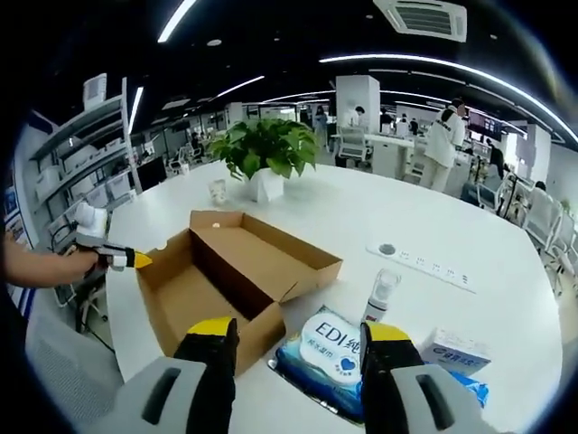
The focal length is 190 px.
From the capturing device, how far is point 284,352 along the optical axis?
0.631 feet

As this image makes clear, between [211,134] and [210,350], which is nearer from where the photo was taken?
[210,350]

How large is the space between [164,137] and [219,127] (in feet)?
6.649

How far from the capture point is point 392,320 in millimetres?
265

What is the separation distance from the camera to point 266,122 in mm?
509

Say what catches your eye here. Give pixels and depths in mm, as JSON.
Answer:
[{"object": "soft wipes pack", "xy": [330, 357], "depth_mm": 171}]

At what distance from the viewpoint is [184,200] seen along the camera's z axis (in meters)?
0.788

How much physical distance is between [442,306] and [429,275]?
0.086 meters

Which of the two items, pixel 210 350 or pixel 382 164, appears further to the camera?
pixel 382 164

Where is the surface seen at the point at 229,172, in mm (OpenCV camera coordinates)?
(-448, -391, 1143)

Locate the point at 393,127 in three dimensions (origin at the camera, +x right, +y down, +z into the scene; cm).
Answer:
(257.8, -284.9, 418.4)

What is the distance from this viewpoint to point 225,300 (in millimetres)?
318

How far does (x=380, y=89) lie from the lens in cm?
442.6

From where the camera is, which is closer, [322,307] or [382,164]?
[322,307]

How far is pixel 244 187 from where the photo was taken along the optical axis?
0.836 m

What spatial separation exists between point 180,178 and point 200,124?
18.928 feet

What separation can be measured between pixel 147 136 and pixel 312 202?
22.743 ft

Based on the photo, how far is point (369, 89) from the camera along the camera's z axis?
392.3 centimetres
